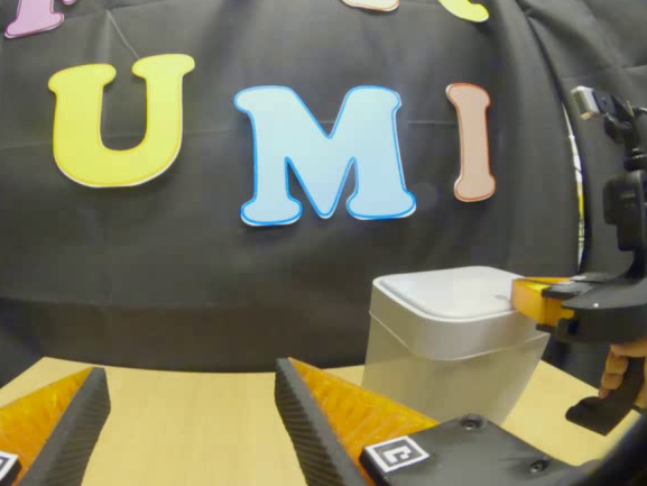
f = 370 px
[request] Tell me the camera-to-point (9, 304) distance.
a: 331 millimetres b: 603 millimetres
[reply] b
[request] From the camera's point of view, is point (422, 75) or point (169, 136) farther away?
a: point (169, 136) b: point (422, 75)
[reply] b
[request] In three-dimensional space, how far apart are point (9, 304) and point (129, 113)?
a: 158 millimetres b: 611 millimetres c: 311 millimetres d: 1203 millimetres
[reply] b
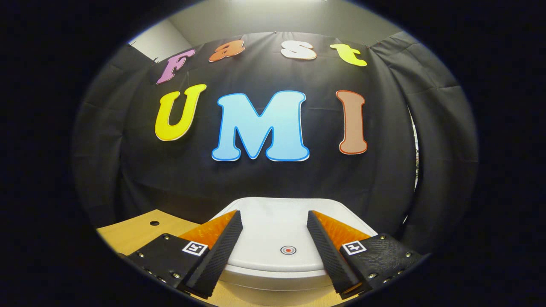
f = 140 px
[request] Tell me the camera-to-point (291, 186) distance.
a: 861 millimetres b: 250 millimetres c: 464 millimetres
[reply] c
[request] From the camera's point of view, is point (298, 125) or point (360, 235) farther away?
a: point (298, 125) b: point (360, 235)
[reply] a
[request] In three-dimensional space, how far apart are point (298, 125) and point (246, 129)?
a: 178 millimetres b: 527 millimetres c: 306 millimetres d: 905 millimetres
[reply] a
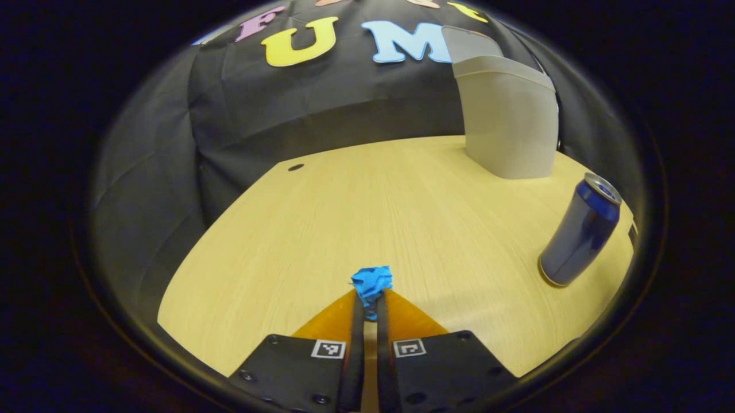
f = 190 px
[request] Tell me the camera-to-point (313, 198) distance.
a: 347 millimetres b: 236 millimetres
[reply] a
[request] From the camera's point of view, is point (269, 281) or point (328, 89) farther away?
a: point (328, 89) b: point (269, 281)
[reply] a
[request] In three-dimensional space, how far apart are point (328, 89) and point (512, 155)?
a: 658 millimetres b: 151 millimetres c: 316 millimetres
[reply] a
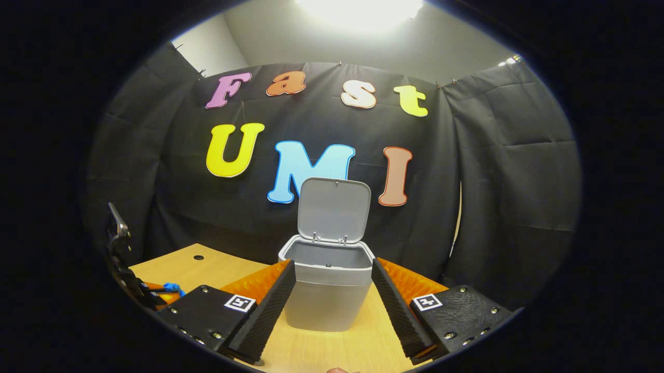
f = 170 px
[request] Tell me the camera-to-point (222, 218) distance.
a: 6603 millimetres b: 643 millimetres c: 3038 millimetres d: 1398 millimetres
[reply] b
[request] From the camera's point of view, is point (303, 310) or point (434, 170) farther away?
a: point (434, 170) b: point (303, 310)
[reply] a
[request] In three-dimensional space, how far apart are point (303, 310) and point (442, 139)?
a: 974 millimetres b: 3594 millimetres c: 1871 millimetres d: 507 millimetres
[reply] a
